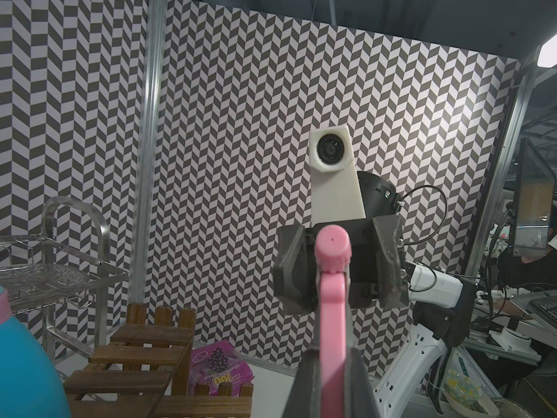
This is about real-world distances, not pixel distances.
Please estimate how far the point at column 232, row 233 lies from the point at column 218, row 86. Answer in a sentence.
The direct distance between the point at column 232, row 233 and the point at column 218, row 86 works out to 409 mm.
Of the point at column 218, row 86 and the point at column 67, row 83, which lies nearer to the camera? Answer in a sentence.
Of the point at column 218, row 86 and the point at column 67, row 83, the shallower in depth is the point at column 67, row 83.
The point at column 218, row 273 — depth? Answer in a sentence.
Seen from the camera, the point at column 218, row 273 lies at a depth of 777 mm.
How far apart are the point at column 257, row 157 and the point at column 218, row 273 in real space, point to point? Answer in a sentence.
The actual distance between the point at column 257, row 157 and the point at column 218, row 273 is close to 369 mm.
Estimate how far from the lens the point at column 257, row 157 is. Answer in a sentence.
As far as I can tell, the point at column 257, row 157 is 716 mm from the camera.
What's the distance from my viewpoint to the point at column 440, row 237? Answer in a sentence.
The point at column 440, row 237 appears at a camera distance of 618 mm.
How much distance separates the camera from the point at column 104, row 100? Answer in a sentence.
Measured from the camera, the point at column 104, row 100 is 651 mm away.
Compute the depth of the point at column 232, row 233 in camera coordinates. Answer in a sentence.
The depth of the point at column 232, row 233 is 755 mm.
